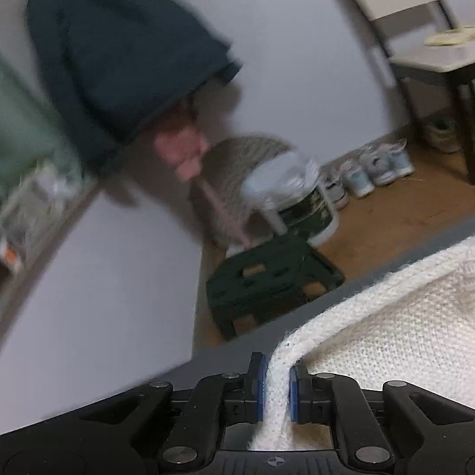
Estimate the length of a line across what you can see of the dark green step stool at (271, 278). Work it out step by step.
Real size: about 27.6 cm
Edges: (209, 307), (322, 255)
Apparent size = sqrt((322 - 209)^2 + (307 - 255)^2) = 124 px
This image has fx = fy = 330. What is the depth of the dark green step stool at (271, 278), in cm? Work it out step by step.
Depth = focal length * real size / apparent size = 330 * 27.6 / 124 = 73.5 cm
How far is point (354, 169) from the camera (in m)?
1.146
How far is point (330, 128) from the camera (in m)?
1.227
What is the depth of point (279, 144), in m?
1.208
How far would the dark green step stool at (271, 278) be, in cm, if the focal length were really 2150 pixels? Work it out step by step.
Depth = focal length * real size / apparent size = 2150 * 27.6 / 124 = 478.5 cm
